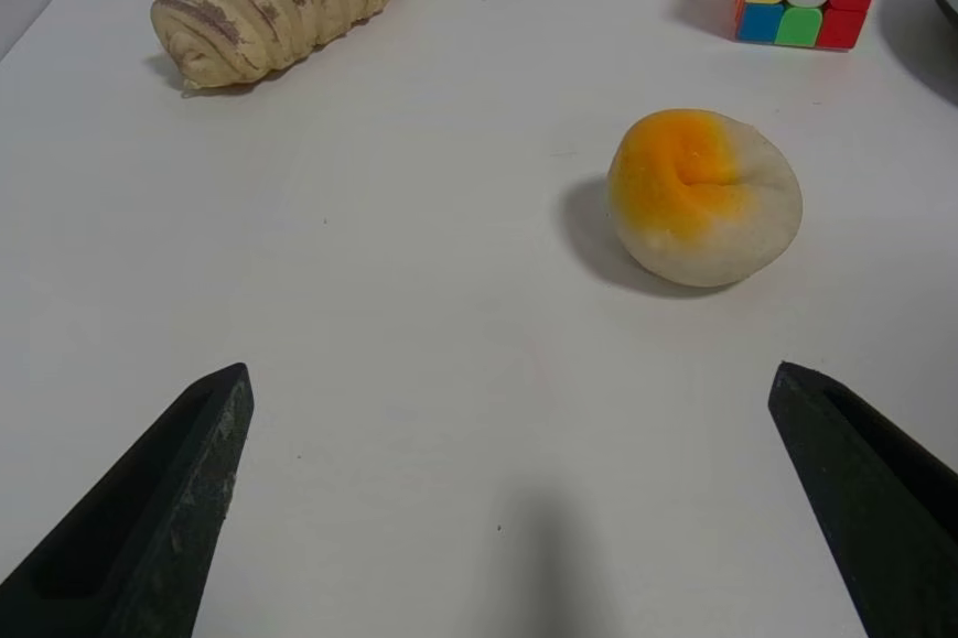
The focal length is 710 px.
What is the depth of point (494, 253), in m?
0.257
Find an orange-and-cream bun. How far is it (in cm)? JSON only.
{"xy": [702, 195], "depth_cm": 22.0}
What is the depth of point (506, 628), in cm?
17.5
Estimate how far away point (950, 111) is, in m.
0.306
